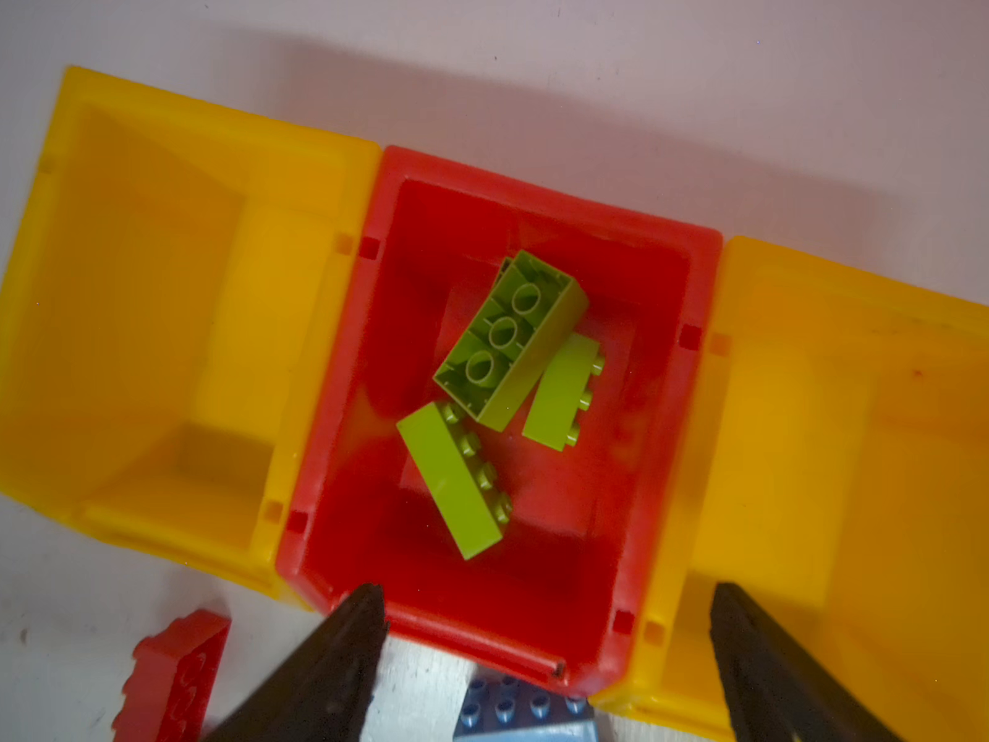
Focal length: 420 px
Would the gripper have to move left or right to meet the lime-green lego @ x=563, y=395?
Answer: right
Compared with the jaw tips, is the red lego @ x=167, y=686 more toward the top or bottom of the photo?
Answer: bottom
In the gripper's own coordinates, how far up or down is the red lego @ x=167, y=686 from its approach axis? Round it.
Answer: 12 centimetres down
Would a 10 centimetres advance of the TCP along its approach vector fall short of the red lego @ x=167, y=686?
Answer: no
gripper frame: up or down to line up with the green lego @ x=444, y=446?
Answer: down
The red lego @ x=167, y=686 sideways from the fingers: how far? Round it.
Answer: 17 centimetres to the left
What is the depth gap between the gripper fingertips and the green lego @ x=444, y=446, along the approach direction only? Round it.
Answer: 9 centimetres
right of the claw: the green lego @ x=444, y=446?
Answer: no
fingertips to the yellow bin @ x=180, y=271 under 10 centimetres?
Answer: no
